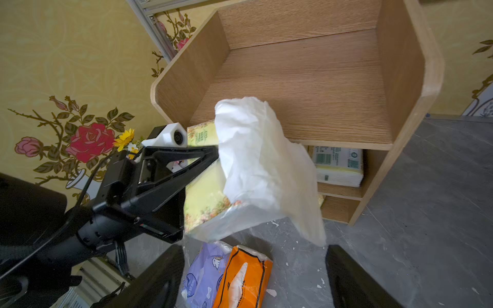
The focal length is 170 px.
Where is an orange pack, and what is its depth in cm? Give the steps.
Position in the image: (247, 273)
Edges: (224, 275), (266, 288)
Apparent span = √((266 - 224)² + (288 - 275)²) = 44 px
Actual span ≈ 9.6 cm
Depth = focal length × actual span / apparent span = 170 × 9.6 / 44 = 37.1 cm
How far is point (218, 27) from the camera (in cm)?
37.3
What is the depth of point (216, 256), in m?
0.443
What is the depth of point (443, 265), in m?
0.364
